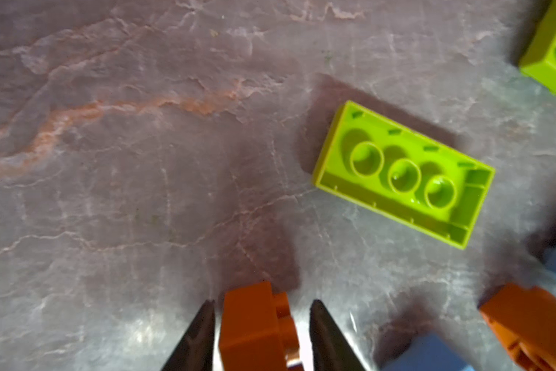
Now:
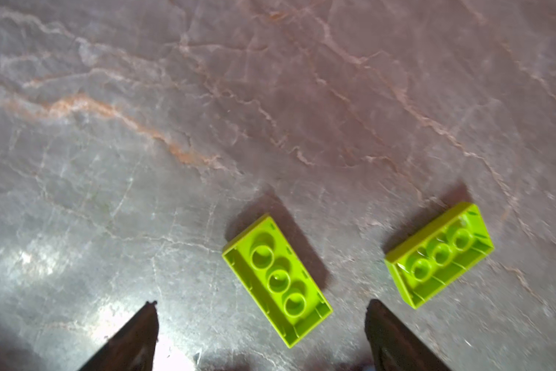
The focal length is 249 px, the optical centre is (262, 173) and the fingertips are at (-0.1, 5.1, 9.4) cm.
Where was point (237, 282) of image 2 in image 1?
[349, 214]
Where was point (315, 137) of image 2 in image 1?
out of view
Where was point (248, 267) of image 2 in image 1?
[354, 184]
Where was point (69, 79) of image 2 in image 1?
[33, 102]
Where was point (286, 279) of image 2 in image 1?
[410, 169]
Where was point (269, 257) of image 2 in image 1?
[375, 154]
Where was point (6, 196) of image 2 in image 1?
[51, 270]
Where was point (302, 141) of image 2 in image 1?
out of view
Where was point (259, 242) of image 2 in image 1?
[352, 145]
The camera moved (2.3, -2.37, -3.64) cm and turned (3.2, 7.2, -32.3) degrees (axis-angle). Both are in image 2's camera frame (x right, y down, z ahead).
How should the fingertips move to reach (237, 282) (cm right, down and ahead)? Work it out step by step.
Same point in image 1: (349, 214)
Lens distortion: small
Without the rotation = (349, 214) rotated by (-3.2, -7.2, 32.3) degrees = (280, 258)
Shift in x = 280 - 237 = 43 px
Pixels from centre = 280 - 262 = 18 px
Depth = (focal length · move right - pixels from centre · move ahead) / shift = (249 · 2.3 - 18 · (-3.64)) / 43 = (572.7 - (-65.52)) / 43 = 638.22 / 43 = 14.8 cm
Right of the camera ≈ -1.5 cm
Down from the camera ≈ 6.1 cm
Offset = (right, down, depth) - fingertips = (-1.5, 6.1, 14.8) - (-0.1, 5.1, 9.4) = (-1.4, 1.0, 5.4) cm
Between the fingers? no
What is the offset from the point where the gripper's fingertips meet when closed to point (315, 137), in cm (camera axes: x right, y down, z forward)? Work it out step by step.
Same point in image 1: out of view, so can't triangulate
Estimated depth ≈ 14.8 cm
Right of the camera = (x - centre x) · depth / focal length = (315 - 262) · 14.8 / 249 = 3.2 cm
Down from the camera = (y - centre y) · depth / focal length = (137 - 173) · 14.8 / 249 = -2.1 cm
Offset = (right, down, depth) - fingertips = (3.2, -2.1, 14.8) - (-0.1, 5.1, 9.4) = (3.3, -7.2, 5.4) cm
Between the fingers? no
